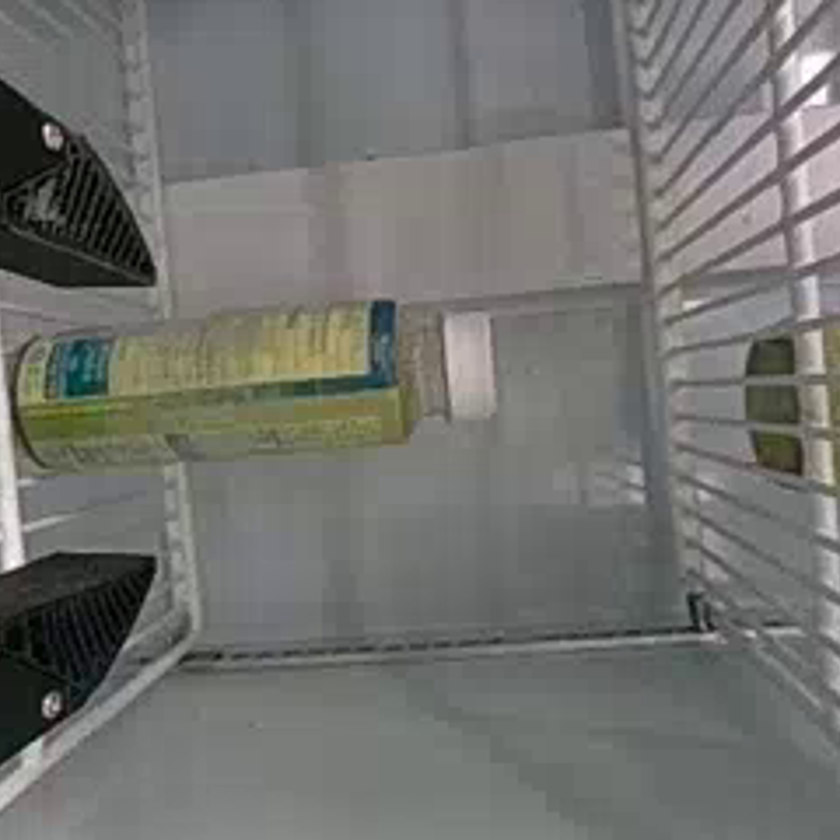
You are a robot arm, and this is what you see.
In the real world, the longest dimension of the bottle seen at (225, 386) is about 17.5 centimetres.
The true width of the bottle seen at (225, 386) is 5.1 centimetres.
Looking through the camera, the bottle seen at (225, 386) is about 26.9 centimetres away.
